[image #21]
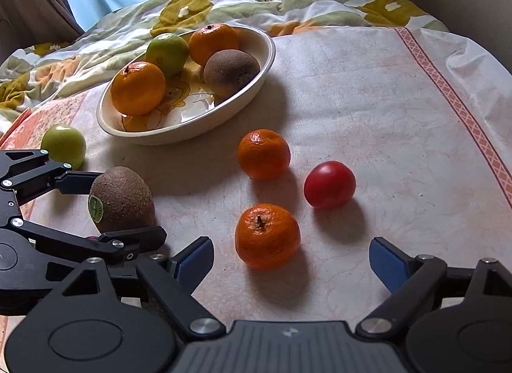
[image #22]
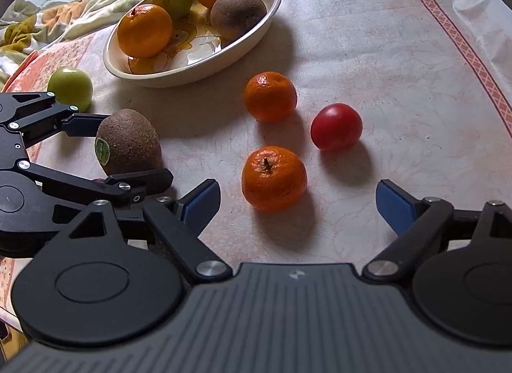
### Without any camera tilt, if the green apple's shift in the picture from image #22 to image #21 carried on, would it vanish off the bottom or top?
bottom

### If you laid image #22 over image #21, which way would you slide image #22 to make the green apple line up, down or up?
down

